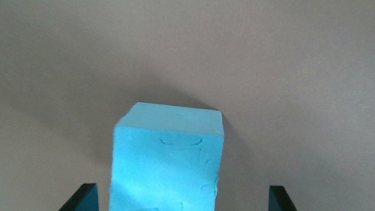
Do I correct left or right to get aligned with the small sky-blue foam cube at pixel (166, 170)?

left

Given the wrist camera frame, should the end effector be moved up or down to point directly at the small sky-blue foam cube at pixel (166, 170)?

up

